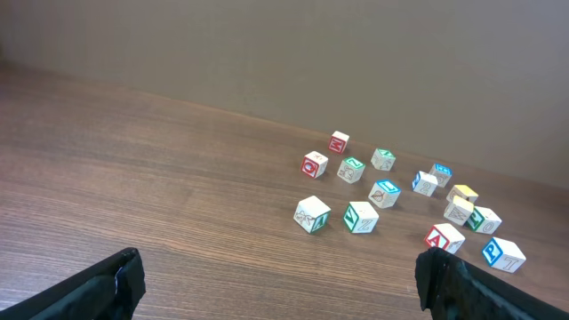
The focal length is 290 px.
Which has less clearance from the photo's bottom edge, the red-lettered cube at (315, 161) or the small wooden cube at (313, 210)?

the small wooden cube

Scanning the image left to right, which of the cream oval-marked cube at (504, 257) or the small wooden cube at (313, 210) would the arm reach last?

the cream oval-marked cube

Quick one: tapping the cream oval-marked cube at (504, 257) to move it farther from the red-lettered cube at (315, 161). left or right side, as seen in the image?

left

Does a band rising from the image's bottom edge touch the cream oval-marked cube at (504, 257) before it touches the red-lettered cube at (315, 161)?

yes

